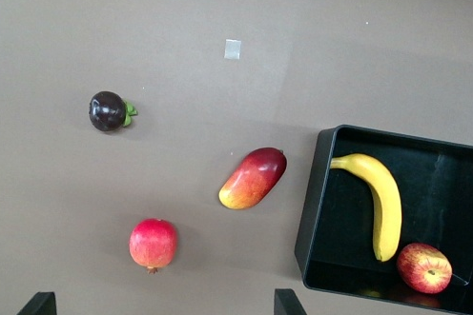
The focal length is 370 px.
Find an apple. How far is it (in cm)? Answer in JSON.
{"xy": [423, 266], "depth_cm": 55.7}
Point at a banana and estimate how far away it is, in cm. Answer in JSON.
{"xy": [362, 165], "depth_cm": 57.2}
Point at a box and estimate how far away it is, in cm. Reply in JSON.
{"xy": [442, 178], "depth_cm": 60.3}
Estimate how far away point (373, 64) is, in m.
0.588
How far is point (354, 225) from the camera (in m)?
0.618
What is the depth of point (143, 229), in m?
0.581
